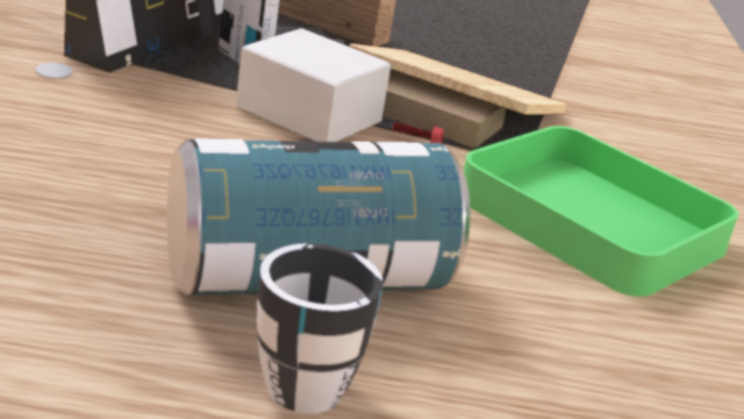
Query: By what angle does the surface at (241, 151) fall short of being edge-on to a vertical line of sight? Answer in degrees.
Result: 85°
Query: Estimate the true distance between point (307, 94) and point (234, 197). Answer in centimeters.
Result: 18.9 centimetres
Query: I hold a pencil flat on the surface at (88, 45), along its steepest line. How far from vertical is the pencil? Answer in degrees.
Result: 0°
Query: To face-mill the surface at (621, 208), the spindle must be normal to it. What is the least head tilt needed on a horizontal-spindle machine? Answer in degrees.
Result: 90°
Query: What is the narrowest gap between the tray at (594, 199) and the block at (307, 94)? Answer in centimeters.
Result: 7.8 centimetres
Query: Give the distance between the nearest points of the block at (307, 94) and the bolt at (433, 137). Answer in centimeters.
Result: 1.2 centimetres
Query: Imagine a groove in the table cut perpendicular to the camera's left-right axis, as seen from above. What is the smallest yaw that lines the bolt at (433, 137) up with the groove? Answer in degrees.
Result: 79°
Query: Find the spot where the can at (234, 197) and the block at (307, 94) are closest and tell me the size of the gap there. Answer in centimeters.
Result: 10.1 centimetres
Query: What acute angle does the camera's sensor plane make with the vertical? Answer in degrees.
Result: 28°
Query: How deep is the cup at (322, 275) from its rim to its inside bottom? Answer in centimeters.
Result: 5.0 centimetres
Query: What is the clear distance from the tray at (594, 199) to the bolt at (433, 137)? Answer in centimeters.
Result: 4.1 centimetres
